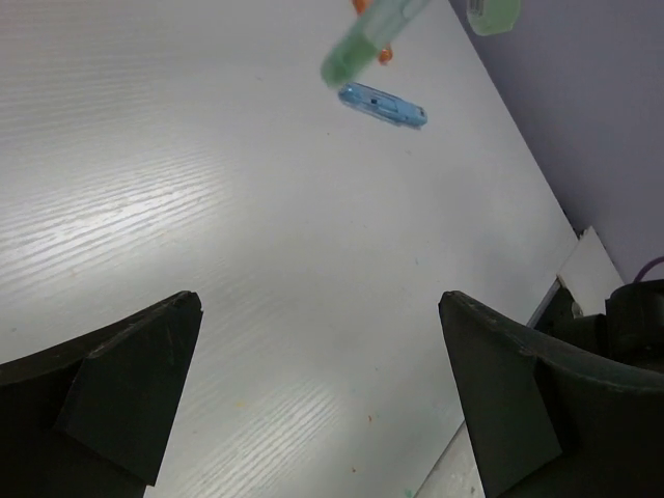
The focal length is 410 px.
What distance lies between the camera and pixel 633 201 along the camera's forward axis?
0.62 metres

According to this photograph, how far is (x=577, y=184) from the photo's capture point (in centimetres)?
66.3

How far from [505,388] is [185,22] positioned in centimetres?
33.9

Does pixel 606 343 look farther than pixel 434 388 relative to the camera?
Yes

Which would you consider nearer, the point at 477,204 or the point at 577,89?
the point at 477,204

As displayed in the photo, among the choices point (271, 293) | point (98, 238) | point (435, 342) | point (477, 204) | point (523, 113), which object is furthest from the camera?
point (523, 113)

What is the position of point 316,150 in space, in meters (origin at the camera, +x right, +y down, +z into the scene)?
(-0.016, -0.090, 0.353)

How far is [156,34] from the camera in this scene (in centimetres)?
29.2

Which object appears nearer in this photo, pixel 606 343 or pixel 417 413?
pixel 417 413

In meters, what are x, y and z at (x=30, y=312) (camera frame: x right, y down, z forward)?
(-0.153, 0.029, 0.201)

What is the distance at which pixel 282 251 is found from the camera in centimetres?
30.1

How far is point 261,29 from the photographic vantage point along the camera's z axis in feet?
1.17

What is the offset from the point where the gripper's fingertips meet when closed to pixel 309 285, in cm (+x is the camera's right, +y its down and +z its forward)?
(-1.3, 0.7, 15.7)

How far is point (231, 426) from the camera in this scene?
24.2 centimetres

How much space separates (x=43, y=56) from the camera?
241 mm

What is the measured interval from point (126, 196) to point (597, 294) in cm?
64.4

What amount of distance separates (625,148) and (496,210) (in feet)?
0.88

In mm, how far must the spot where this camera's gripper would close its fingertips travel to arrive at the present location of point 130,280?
140

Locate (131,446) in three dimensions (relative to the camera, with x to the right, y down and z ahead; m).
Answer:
(-0.051, 0.048, 0.101)

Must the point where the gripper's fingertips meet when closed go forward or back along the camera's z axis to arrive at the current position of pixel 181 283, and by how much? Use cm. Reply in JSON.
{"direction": "forward", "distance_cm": 10.0}

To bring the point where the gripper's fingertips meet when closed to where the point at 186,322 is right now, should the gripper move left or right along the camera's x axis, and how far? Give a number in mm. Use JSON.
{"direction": "left", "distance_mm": 45}

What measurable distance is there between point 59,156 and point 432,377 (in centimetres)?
31.9

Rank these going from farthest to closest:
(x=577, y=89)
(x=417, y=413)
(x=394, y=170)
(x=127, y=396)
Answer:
(x=577, y=89) > (x=394, y=170) > (x=417, y=413) > (x=127, y=396)

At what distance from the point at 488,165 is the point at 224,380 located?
43.8 cm

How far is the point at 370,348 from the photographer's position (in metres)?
0.32

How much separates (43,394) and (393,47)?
0.51 m

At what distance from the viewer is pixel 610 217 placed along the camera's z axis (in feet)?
2.14
